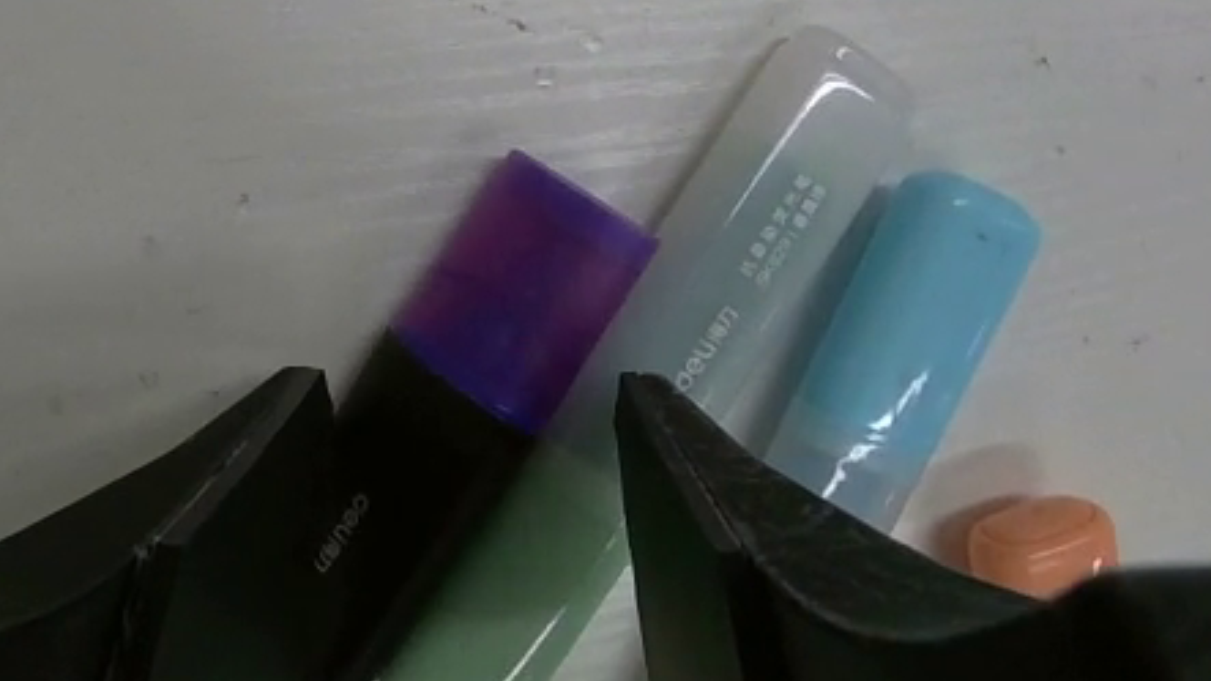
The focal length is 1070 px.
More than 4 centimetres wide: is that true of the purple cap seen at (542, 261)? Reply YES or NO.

NO.

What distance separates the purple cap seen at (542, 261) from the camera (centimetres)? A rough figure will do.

Estimated at 15 centimetres.

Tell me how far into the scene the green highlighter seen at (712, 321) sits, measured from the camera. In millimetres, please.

It's 165 millimetres away.

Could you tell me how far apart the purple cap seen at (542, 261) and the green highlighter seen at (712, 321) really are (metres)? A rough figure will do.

About 0.03 metres.

